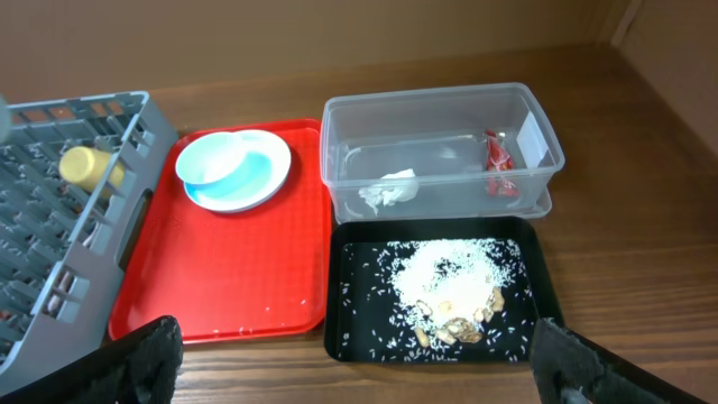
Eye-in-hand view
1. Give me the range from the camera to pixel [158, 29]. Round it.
73 cm
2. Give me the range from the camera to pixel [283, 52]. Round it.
78 cm
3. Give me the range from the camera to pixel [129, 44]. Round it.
75 cm
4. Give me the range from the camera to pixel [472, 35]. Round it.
76 cm
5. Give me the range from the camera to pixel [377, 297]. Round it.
47 cm
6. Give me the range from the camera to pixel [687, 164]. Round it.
55 cm
